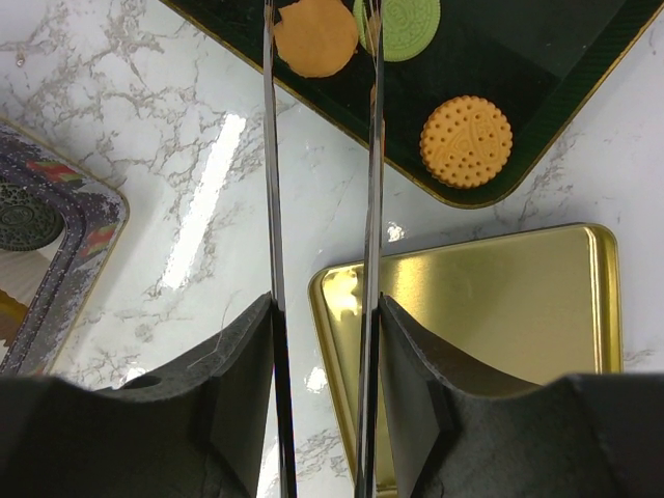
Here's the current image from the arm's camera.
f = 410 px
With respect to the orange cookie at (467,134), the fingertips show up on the left side of the frame.
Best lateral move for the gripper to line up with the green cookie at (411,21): right.
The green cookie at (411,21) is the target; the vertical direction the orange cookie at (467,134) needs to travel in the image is up.
